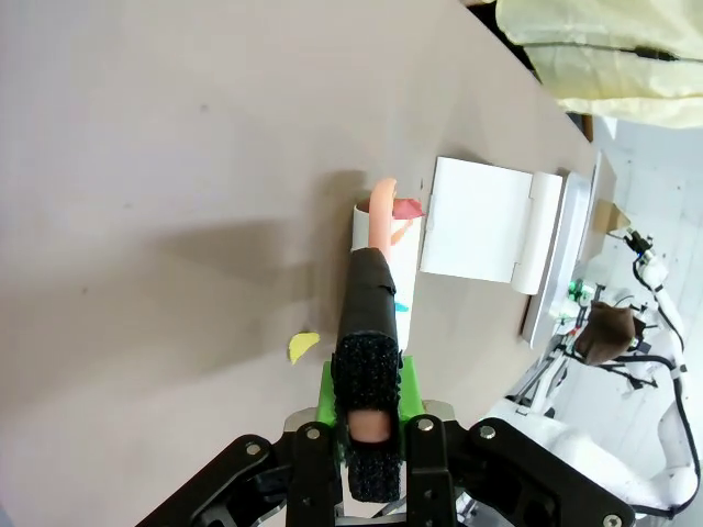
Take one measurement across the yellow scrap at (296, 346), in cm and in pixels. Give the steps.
Actual span ~ 2.4 cm
Edges: (287, 355), (313, 331)
Span in pixels = sqrt((313 - 287)**2 + (355 - 331)**2) = 35 px
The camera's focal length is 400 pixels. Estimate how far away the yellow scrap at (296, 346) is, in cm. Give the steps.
Depth = focal length * actual span / span in pixels = 400 * 2.4 / 35 = 27.4 cm
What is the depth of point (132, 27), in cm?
11.9
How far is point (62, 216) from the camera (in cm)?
12.6
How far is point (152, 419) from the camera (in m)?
0.185
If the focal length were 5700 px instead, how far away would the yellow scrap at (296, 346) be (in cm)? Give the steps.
Depth = focal length * actual span / span in pixels = 5700 * 2.4 / 35 = 390.9 cm
